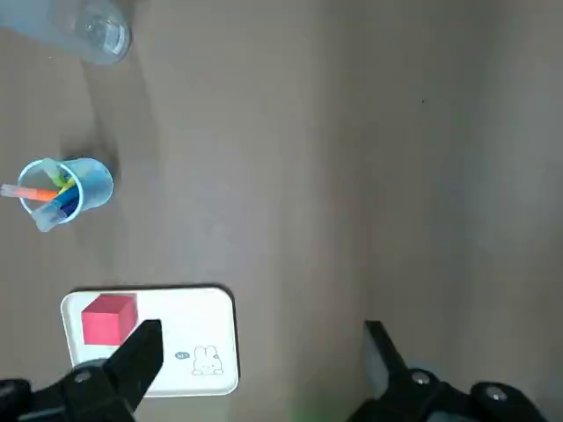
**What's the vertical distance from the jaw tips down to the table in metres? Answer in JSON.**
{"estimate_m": 0.420}

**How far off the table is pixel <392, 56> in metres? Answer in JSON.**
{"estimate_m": 0.000}

